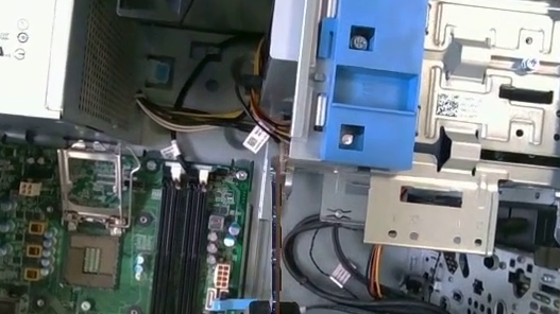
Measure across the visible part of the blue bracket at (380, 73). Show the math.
Real size: about 4.0 cm
Endpoints: (330, 68), (419, 77)
Size in pixels = sqrt((419 - 330)^2 + (77 - 68)^2) = 89 px
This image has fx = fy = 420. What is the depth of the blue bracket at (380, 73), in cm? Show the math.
Distance = focal length * real size / size in pixels = 420 * 4.0 / 89 = 18.9 cm
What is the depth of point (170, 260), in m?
0.328
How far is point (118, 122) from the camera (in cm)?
28.0
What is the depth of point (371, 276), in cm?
29.6
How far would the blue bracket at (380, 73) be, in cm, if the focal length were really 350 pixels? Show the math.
Distance = focal length * real size / size in pixels = 350 * 4.0 / 89 = 15.7 cm
